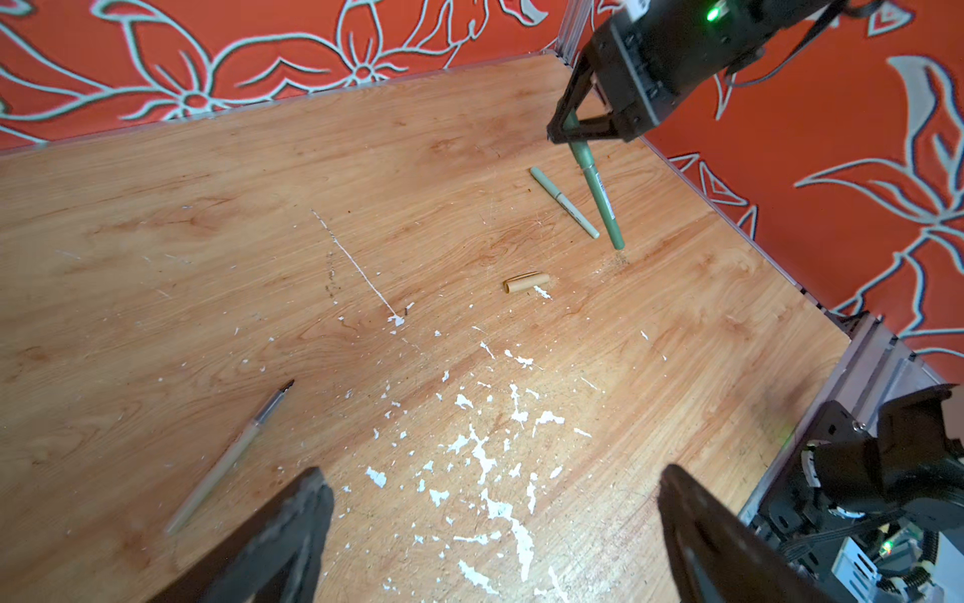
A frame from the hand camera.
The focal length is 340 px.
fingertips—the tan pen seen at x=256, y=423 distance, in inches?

Close to 11.0 in.

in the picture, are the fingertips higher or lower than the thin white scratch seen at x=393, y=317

In the picture, the fingertips appear lower than the thin white scratch seen at x=393, y=317.

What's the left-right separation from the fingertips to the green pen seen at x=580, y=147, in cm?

Around 8.1 cm right.

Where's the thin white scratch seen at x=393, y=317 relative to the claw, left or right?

Going by the photo, left.

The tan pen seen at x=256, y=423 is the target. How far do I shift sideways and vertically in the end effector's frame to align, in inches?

To center the tan pen seen at x=256, y=423 on the tool axis, the gripper moves 7.7 in left and 5.3 in down.

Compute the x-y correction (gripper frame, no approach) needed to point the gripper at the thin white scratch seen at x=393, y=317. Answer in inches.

Move the gripper 4.0 in left and 3.9 in down.

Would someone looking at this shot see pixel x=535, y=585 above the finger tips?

No.

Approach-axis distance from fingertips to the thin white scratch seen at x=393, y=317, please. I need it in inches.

9.9 in or so.

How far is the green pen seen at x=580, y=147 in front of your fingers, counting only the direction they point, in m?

About 0.254 m along the axis.

